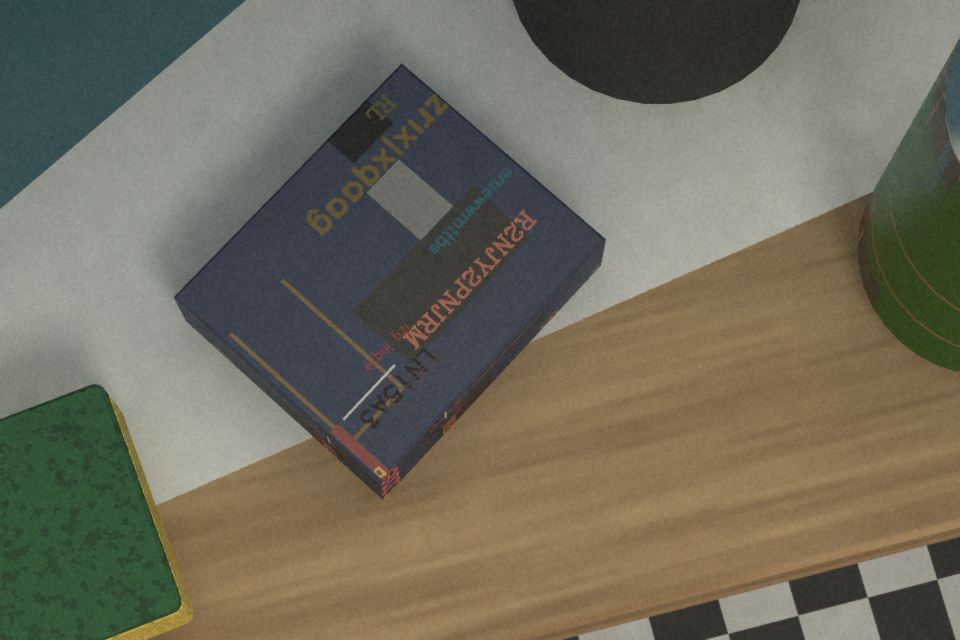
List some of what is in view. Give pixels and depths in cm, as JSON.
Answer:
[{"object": "box", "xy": [391, 279], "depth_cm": 55.7}]

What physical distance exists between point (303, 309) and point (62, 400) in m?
0.063

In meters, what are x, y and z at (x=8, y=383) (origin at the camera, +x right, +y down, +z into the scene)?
(-0.123, 0.017, 0.577)

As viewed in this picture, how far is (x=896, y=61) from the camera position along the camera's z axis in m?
0.599

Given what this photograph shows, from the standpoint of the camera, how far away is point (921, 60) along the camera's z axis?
0.599 m

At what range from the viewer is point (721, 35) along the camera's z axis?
1.814 feet

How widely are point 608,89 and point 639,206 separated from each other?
0.033 meters

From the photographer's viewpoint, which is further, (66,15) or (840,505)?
(840,505)

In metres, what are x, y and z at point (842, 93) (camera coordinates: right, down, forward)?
(0.098, -0.061, 0.597)

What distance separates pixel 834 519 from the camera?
56.9 cm

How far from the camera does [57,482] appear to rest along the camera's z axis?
0.540 meters

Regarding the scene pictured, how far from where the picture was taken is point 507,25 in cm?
60.2

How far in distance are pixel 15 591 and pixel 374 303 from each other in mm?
112

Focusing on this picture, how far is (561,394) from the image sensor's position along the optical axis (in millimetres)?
577

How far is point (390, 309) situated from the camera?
1.821 feet

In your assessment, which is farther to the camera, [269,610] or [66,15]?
[269,610]

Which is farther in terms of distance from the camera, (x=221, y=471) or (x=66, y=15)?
(x=221, y=471)

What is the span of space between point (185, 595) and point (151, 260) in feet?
0.300
